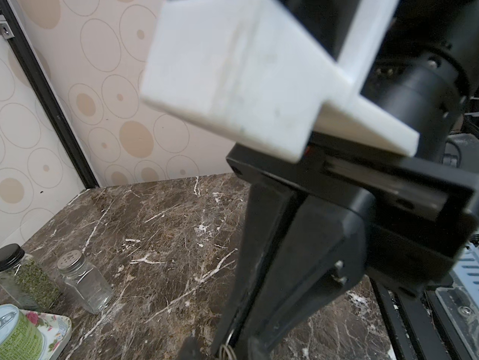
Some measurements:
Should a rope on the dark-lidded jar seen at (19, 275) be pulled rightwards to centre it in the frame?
Yes
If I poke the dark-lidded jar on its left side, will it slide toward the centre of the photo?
Yes
